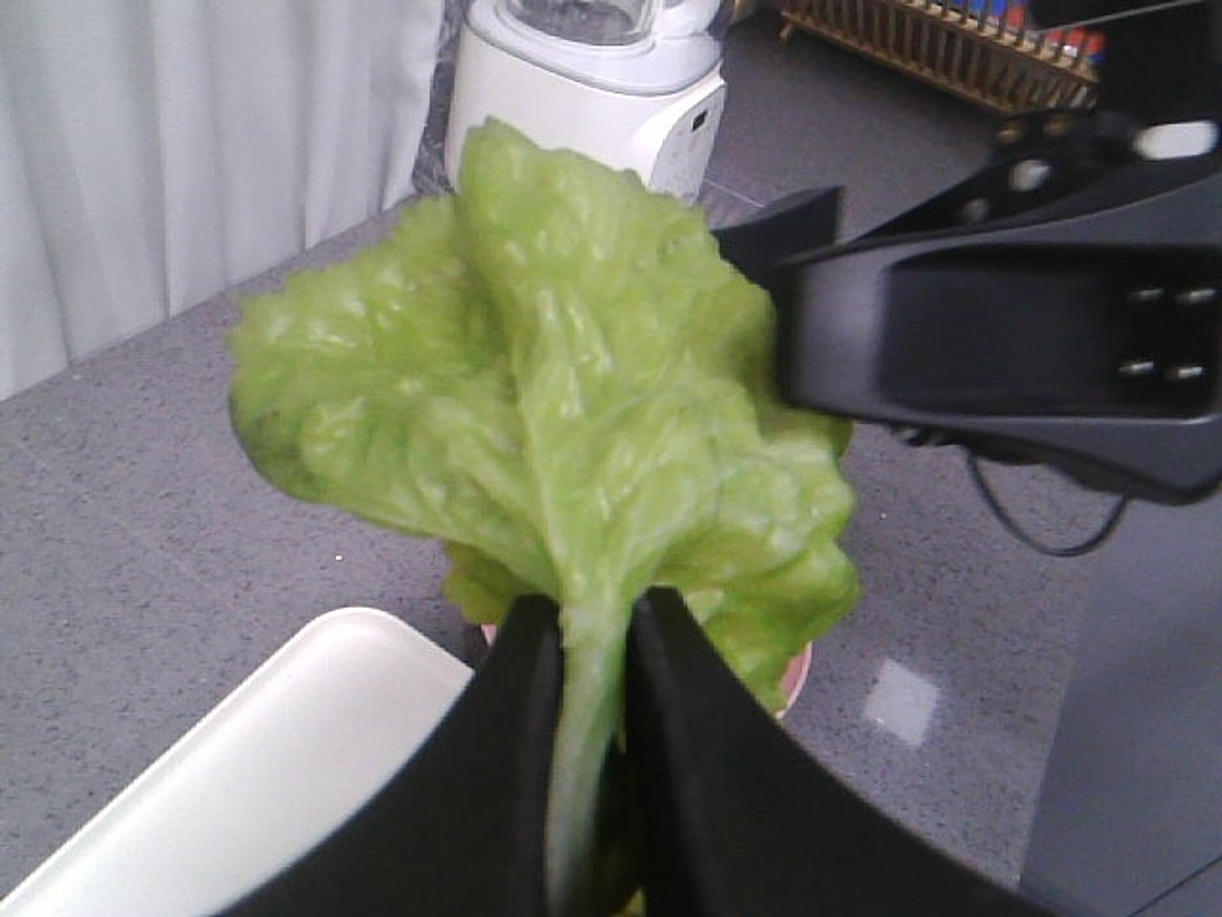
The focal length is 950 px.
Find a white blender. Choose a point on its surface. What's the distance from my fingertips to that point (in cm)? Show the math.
Where the fingertips would meet: at (588, 653), depth ≈ 12.0 cm
White blender: at (613, 81), depth ≈ 72.6 cm
Forward = object depth - fingertip depth = 72.6 - 12.0 = 60.6 cm
Right of the fingertips ≈ 2.1 cm
Down from the fingertips ≈ -28.6 cm
Straight-line distance = √(forward² + right² + down²) = √(60.6² + 2.1² + (-28.6)²) = 67.0 cm
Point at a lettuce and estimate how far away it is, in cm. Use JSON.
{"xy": [527, 383], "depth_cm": 12.0}
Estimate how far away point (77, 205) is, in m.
0.60
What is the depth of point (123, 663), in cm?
49.1
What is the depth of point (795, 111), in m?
1.18
